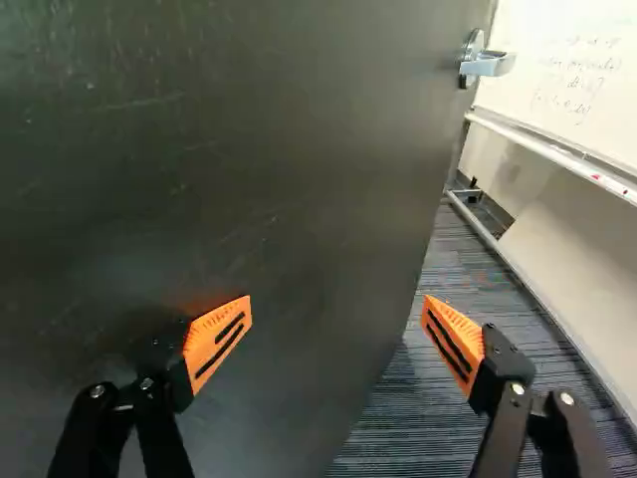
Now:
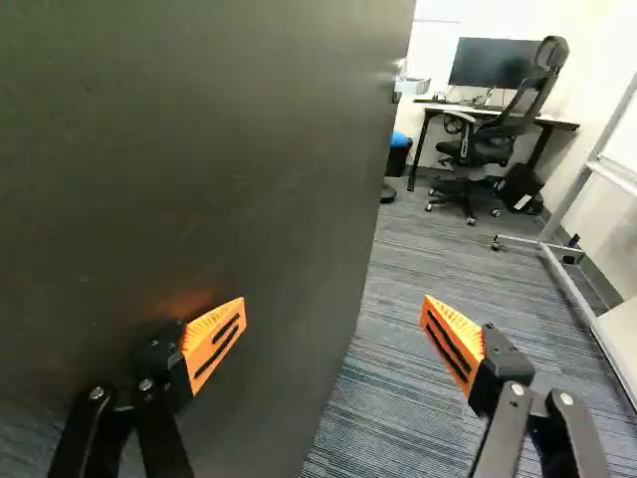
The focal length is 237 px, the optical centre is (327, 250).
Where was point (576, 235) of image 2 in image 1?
[474, 178]
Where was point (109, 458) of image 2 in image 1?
on the gripper
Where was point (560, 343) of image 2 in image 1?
[475, 268]
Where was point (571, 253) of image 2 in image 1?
[473, 193]
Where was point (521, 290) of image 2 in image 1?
[439, 234]
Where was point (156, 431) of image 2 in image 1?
on the gripper
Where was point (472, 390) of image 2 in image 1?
on the gripper
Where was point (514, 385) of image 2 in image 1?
on the gripper
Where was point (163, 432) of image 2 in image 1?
on the gripper
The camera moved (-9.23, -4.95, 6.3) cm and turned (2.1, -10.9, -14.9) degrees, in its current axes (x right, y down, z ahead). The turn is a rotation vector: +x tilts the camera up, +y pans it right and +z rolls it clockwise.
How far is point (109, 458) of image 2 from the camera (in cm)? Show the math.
Same point in image 1: it moves with the camera, so can't triangulate
Estimated depth ≈ 9.2 cm
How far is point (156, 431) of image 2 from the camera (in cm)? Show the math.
Same point in image 1: it moves with the camera, so can't triangulate
Estimated depth ≈ 8.6 cm
